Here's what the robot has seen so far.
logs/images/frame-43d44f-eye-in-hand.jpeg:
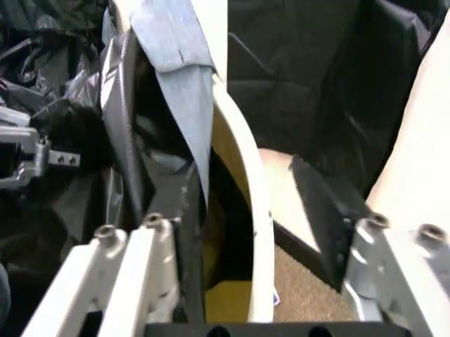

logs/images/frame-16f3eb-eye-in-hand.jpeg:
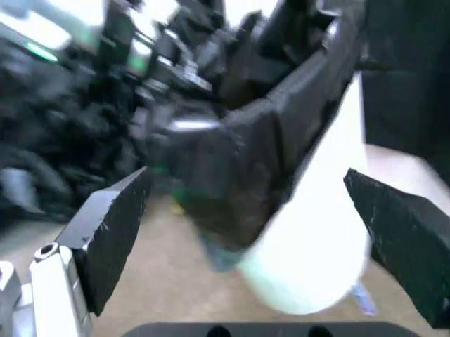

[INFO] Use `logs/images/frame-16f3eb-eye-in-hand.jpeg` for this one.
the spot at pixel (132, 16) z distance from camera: 11.6 in
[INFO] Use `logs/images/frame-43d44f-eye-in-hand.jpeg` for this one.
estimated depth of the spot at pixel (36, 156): 8.3 in
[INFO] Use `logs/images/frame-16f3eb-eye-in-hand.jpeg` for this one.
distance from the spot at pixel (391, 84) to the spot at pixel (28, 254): 35.6 in
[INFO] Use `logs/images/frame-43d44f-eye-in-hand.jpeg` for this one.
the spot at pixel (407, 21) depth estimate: 9.3 in
